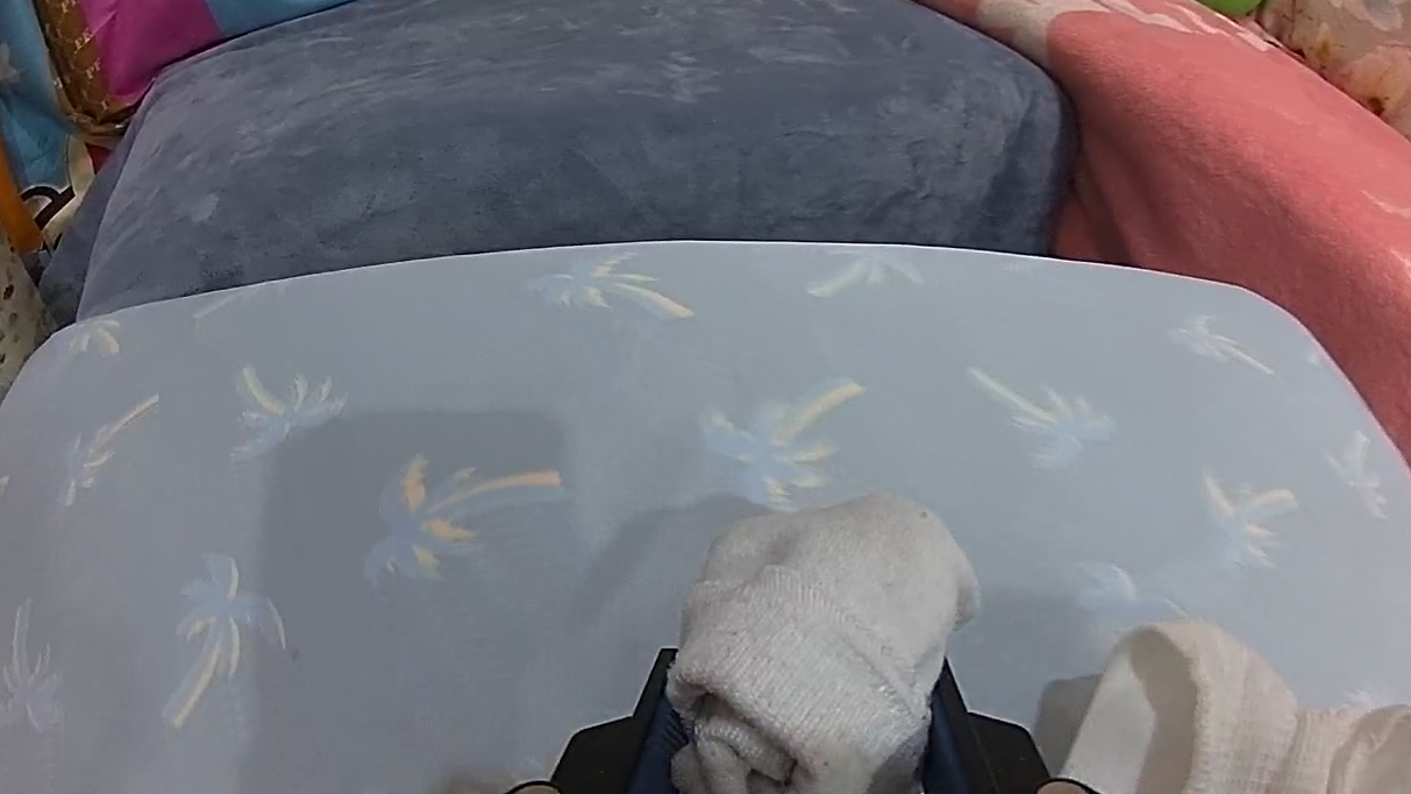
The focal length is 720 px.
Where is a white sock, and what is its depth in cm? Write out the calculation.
Position in the image: (817, 617)
Edges: (682, 625), (929, 707)
Apparent size = √((929 − 682)² + (707 − 625)²) = 260 px
Actual size ≈ 3.7 cm
Distance = focal length × actual size ÷ apparent size = 720 × 3.7 ÷ 260 = 10.2 cm
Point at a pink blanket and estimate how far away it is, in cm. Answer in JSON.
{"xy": [1224, 160], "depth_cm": 39.4}
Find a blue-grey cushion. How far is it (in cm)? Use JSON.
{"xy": [635, 97], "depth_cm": 34.8}
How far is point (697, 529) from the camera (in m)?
0.180
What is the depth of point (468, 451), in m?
0.185
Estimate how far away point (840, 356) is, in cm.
22.5
